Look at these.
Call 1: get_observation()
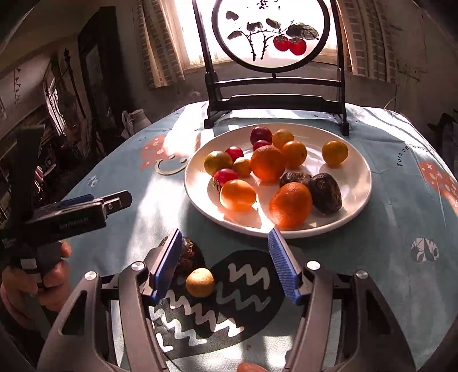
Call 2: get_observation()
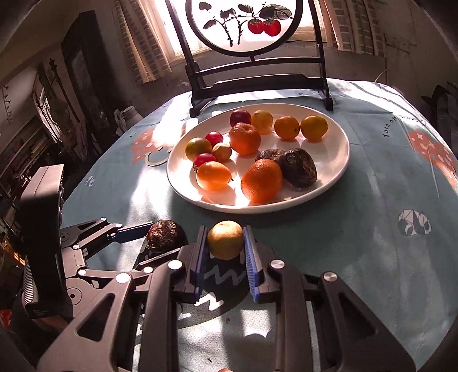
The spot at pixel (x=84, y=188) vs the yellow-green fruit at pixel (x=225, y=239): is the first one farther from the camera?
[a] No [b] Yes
b

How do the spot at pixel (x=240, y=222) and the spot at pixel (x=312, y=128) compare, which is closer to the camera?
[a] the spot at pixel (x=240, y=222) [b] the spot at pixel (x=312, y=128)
a

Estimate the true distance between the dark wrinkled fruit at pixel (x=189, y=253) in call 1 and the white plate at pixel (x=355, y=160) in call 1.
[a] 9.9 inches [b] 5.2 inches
a

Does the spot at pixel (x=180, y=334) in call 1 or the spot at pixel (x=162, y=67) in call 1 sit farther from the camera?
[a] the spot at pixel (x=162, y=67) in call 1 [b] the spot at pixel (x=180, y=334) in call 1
a

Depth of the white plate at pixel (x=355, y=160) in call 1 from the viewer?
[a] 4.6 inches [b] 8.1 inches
b

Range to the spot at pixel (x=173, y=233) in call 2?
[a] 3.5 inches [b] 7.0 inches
b

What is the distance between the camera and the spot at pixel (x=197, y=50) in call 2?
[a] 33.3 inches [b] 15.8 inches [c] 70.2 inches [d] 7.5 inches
a

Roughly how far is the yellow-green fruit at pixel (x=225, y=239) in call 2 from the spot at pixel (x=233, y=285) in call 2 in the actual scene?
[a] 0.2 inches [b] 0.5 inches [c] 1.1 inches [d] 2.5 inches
d

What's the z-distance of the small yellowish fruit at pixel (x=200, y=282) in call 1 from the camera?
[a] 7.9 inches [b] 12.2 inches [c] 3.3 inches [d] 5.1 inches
d

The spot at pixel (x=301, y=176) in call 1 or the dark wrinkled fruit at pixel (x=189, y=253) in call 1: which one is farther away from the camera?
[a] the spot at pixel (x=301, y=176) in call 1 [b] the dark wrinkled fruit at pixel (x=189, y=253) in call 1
a

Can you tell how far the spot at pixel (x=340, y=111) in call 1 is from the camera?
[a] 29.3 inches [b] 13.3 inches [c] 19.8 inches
b

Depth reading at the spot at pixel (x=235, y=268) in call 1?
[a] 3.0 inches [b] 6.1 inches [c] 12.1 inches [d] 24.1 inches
b

